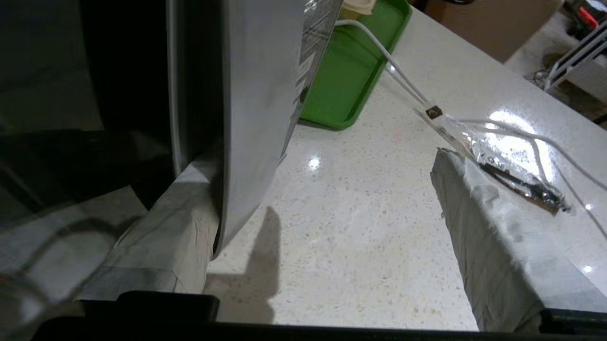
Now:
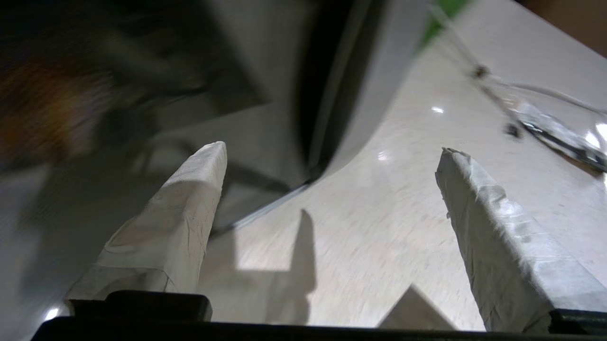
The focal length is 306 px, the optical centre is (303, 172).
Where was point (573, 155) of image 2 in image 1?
[530, 194]
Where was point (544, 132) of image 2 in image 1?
[502, 171]
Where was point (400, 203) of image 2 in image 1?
[386, 296]
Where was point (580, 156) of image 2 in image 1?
[536, 194]
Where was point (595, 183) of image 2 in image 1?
[554, 220]
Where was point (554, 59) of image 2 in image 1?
[491, 88]
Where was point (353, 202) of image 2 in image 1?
[332, 310]
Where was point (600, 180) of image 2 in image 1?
[557, 216]
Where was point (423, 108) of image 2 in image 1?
[386, 162]
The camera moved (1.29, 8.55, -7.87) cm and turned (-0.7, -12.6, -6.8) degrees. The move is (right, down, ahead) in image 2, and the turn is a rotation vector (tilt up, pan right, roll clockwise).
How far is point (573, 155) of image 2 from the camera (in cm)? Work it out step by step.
Match in image 1: (530, 194)
Lens distortion: small
With the camera's turn undone = (530, 194) rotated by (0.7, 12.6, 6.8) degrees = (651, 232)
Shift in x = 651 - 573 = 78 px
Pixels from centre = 651 - 303 = 348 px
Depth = (focal length * move right - pixels from centre * move ahead) / shift = (306 * 1.29 - 348 * (-7.87)) / 78 = (394.74 - (-2738.76)) / 78 = 3133.5 / 78 = 40.2 cm
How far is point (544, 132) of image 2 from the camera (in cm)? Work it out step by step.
Match in image 1: (502, 171)
Lens distortion: small
With the camera's turn undone = (502, 171) rotated by (0.7, 12.6, 6.8) degrees = (614, 199)
Shift in x = 614 - 544 = 70 px
Pixels from centre = 614 - 303 = 311 px
Depth = (focal length * move right - pixels from centre * move ahead) / shift = (306 * 1.29 - 311 * (-7.87)) / 70 = (394.74 - (-2447.57)) / 70 = 2842.31 / 70 = 40.6 cm
